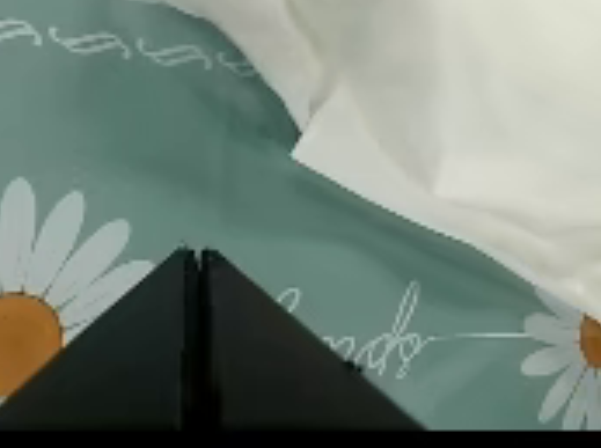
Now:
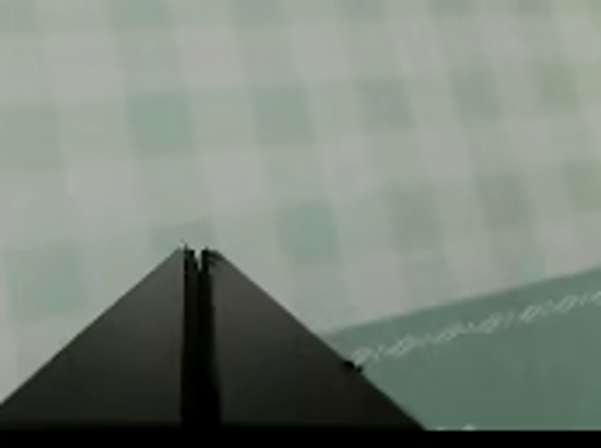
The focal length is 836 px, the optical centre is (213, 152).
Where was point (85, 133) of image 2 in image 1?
out of view
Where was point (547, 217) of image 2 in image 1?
out of view
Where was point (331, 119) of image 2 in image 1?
out of view
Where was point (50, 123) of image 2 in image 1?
out of view
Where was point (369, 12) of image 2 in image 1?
out of view
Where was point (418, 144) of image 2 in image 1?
out of view
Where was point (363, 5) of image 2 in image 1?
out of view
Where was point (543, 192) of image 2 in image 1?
out of view
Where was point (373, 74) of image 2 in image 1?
out of view
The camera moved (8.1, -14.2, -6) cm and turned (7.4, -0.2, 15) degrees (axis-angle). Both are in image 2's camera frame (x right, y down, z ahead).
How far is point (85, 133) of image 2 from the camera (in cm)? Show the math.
Same point in image 1: out of view, so can't triangulate
Estimated depth ~ 44.5 cm
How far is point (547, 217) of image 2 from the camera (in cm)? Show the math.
Same point in image 1: out of view, so can't triangulate
Estimated depth ~ 56.2 cm
